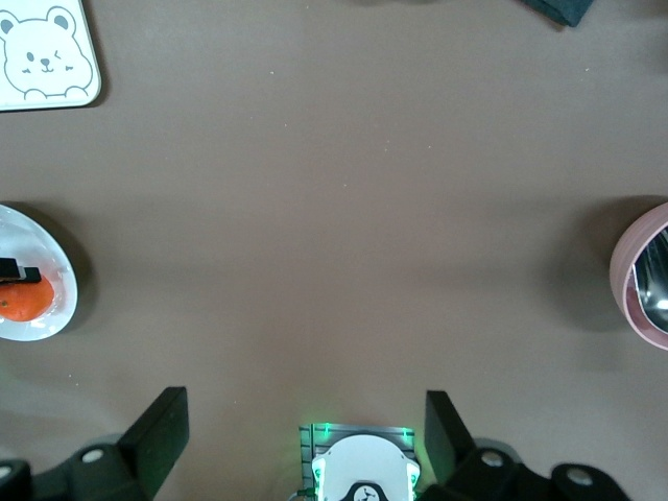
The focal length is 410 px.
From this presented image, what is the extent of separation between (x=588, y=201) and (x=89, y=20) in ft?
2.158

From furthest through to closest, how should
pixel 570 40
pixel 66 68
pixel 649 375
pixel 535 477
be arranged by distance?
pixel 649 375, pixel 66 68, pixel 570 40, pixel 535 477

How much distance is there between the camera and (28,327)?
0.620 meters

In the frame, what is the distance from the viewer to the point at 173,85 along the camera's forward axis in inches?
19.75

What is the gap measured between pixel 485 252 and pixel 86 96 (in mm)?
561

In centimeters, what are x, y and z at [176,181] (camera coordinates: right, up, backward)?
(-21.7, 9.7, -54.7)

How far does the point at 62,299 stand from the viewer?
600 millimetres

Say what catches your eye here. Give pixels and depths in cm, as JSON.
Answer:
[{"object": "orange", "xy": [22, 301], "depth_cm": 57.4}, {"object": "distant plate", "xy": [36, 245], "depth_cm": 57.9}]

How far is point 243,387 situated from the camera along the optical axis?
2.179ft

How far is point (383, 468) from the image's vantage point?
0.640 m

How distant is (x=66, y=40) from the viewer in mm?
490

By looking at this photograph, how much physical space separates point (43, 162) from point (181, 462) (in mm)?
559

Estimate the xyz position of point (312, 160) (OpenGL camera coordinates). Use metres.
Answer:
(-0.031, 0.119, -0.522)

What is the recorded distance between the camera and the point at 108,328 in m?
0.644

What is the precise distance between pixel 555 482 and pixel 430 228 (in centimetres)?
46.0

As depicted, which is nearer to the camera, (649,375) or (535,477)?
(535,477)

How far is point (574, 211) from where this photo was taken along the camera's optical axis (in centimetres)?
51.8

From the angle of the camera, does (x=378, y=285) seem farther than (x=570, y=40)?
Yes
